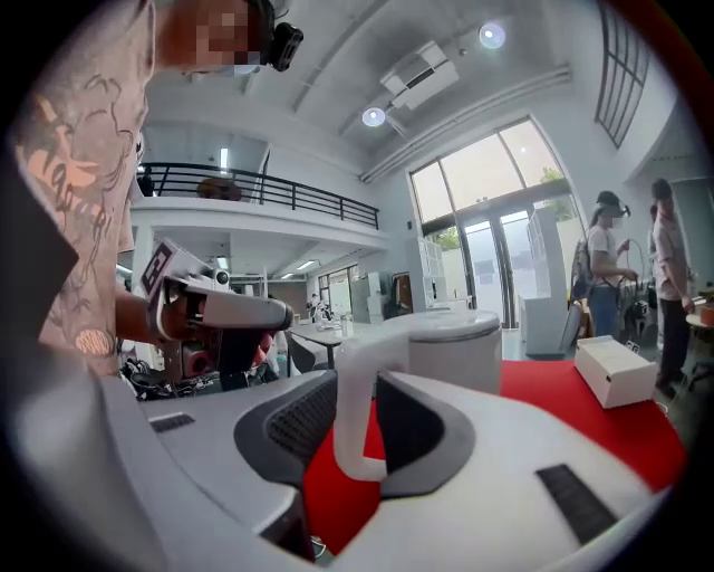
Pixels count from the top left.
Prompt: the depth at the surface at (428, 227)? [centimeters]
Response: 330.8 centimeters.

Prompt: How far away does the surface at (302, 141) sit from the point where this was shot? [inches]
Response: 116.9 inches.

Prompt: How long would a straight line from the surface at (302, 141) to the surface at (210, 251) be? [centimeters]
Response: 310.8 centimeters.

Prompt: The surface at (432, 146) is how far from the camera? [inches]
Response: 112.0 inches.

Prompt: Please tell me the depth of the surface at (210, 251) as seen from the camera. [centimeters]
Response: 278.6 centimeters.

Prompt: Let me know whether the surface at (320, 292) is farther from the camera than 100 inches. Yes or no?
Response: Yes.

